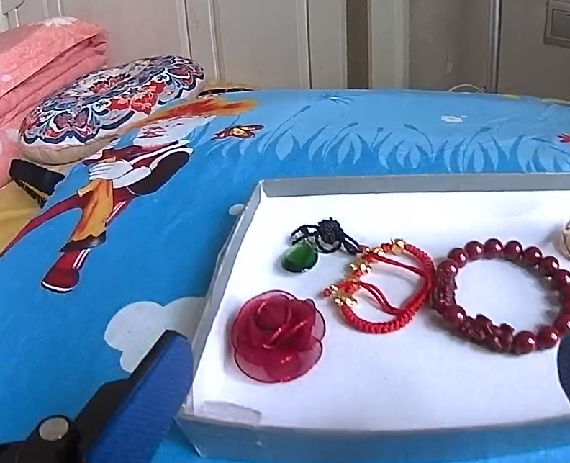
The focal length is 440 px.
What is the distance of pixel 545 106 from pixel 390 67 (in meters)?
0.41

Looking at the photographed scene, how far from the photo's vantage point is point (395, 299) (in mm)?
218

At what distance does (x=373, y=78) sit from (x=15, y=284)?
0.73 metres

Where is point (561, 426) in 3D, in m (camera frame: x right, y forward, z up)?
(0.093, 0.123, -0.071)

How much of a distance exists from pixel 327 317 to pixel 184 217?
0.486ft

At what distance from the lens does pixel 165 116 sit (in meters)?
0.50

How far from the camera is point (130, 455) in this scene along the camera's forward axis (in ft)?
0.27

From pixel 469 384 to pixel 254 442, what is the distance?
0.09 m

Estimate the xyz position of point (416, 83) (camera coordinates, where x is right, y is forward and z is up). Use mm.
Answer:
(258, 834, 299)

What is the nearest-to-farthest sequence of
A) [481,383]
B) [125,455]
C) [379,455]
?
[125,455]
[379,455]
[481,383]

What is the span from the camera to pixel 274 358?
18.5 centimetres

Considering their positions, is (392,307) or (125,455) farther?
(392,307)

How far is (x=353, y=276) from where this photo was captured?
0.23 meters

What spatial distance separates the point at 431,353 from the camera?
0.19m

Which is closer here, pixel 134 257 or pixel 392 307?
pixel 392 307

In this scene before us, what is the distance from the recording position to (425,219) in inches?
10.28

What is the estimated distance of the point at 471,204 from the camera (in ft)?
0.85

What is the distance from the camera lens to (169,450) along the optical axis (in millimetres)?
169

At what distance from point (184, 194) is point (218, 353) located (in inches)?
7.18

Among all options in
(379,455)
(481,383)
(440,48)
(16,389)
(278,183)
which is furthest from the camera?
(440,48)

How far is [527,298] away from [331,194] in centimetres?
13.6

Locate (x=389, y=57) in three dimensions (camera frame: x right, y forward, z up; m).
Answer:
(0.189, 0.776, 0.328)

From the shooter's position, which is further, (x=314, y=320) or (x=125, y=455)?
(x=314, y=320)
